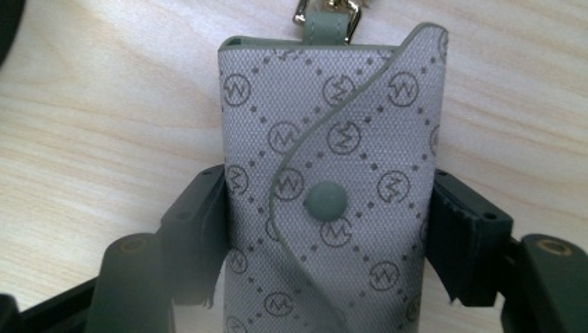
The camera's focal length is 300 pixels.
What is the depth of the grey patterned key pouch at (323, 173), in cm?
7.5
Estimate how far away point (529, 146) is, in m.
0.102
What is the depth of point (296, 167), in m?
0.073
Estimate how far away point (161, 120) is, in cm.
10.5
